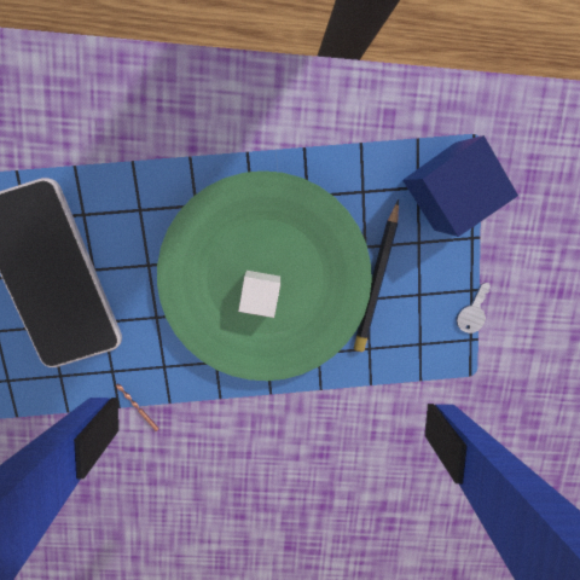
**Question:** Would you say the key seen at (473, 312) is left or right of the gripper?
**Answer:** right

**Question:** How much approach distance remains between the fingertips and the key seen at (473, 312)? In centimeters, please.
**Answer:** 24.2 cm

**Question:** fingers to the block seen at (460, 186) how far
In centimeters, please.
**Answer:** 24.3 cm

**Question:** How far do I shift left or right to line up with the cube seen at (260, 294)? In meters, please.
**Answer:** left 0.013 m

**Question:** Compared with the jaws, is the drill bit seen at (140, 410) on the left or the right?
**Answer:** left

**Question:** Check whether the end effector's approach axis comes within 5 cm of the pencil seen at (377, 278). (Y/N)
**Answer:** N

